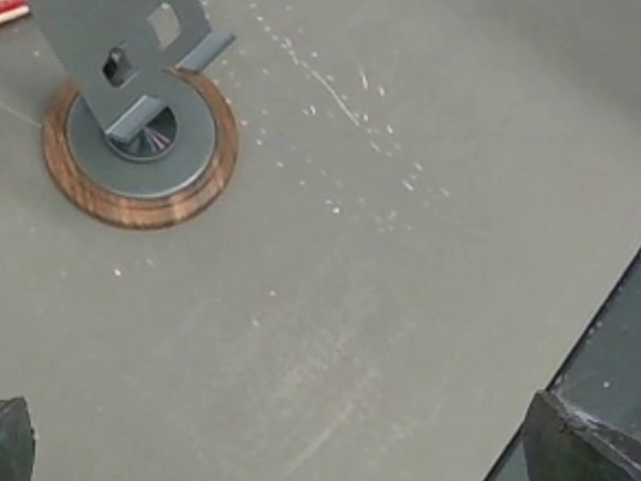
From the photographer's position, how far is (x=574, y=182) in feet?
1.527

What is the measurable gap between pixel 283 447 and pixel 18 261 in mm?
147

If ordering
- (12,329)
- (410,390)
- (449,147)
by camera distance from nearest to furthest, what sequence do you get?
(12,329) < (410,390) < (449,147)

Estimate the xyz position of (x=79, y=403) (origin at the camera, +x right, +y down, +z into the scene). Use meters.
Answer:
(-0.105, 0.071, 0.364)

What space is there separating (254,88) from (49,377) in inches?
7.07

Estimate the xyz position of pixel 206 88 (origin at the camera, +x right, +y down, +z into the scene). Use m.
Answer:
(-0.057, -0.075, 0.433)

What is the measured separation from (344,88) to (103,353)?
0.615ft

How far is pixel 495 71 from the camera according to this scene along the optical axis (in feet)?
1.581

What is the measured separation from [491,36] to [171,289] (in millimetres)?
233

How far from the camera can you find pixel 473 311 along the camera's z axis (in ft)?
1.390

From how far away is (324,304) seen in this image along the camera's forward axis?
40.7cm

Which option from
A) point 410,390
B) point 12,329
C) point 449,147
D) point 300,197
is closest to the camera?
point 12,329

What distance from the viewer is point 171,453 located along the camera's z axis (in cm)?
36.5

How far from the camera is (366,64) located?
0.465 m

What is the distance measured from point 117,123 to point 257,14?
0.473 feet

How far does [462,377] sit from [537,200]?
0.108 metres

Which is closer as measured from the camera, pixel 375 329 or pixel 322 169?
pixel 375 329

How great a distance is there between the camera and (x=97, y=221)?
0.398 m

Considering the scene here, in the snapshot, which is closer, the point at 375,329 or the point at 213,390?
the point at 213,390

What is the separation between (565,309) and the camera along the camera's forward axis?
1.428ft

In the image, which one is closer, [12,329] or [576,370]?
[12,329]

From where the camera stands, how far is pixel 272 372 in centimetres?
38.9

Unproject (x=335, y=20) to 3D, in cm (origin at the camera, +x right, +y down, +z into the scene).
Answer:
(0.8, -11.7, 47.1)
